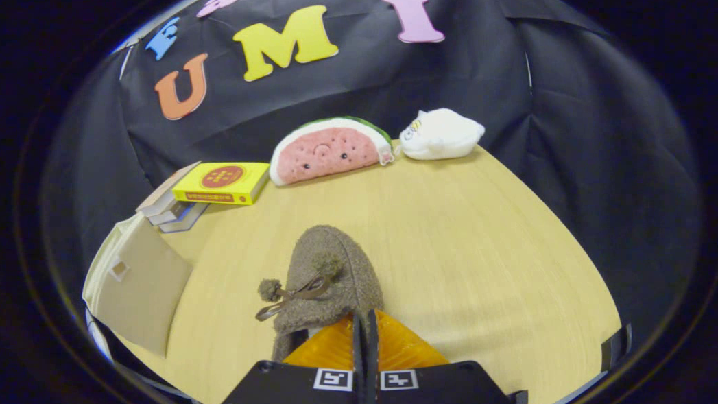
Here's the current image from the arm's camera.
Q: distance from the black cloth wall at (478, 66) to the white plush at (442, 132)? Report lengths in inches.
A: around 19.8in
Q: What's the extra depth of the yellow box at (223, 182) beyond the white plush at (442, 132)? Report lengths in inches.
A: around 3.3in
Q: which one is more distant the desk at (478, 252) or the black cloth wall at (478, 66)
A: the black cloth wall
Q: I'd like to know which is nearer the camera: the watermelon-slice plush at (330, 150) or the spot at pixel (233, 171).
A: the watermelon-slice plush at (330, 150)
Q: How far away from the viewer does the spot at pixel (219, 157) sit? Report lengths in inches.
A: around 31.6in
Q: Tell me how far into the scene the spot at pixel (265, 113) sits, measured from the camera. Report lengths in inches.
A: around 28.1in
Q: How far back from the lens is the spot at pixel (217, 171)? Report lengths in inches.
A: around 22.4in
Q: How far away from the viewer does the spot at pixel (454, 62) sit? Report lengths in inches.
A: around 23.1in
